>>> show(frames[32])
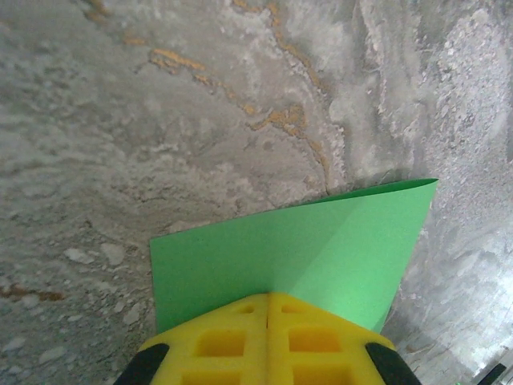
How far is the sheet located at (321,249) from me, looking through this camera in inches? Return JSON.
{"result_in": 3.7}

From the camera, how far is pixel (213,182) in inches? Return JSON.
{"result_in": 2.6}

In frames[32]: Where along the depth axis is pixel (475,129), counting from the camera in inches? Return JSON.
{"result_in": 4.8}

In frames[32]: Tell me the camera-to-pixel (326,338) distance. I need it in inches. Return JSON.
{"result_in": 2.8}

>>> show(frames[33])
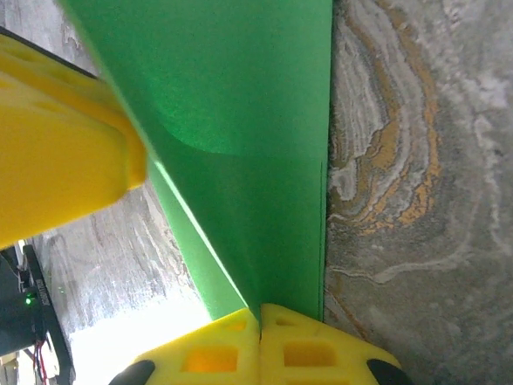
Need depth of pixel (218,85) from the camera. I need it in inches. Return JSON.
{"result_in": 3.5}

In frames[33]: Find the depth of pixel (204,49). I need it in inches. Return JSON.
{"result_in": 3.5}

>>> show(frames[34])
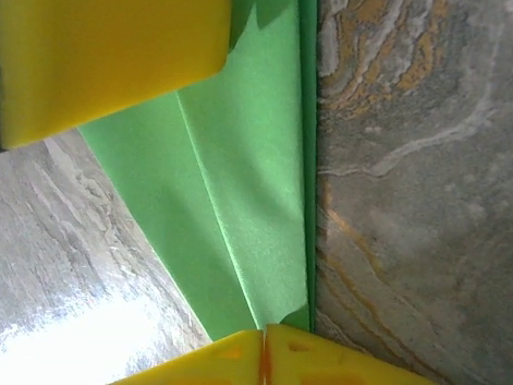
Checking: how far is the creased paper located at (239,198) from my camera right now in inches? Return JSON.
{"result_in": 3.4}

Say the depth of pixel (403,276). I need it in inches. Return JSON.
{"result_in": 2.8}

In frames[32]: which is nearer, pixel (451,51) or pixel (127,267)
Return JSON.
{"result": "pixel (127,267)"}

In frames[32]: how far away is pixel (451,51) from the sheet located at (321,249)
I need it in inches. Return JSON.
{"result_in": 2.8}

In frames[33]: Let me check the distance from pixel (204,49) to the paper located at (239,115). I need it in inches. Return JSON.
{"result_in": 0.8}

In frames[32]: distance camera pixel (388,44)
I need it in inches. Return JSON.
{"result_in": 3.1}

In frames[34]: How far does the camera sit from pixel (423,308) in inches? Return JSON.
{"result_in": 2.8}

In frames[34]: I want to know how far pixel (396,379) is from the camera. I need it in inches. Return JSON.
{"result_in": 2.6}

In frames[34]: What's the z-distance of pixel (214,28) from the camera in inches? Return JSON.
{"result_in": 2.8}

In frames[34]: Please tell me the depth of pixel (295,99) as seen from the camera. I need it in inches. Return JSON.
{"result_in": 2.9}

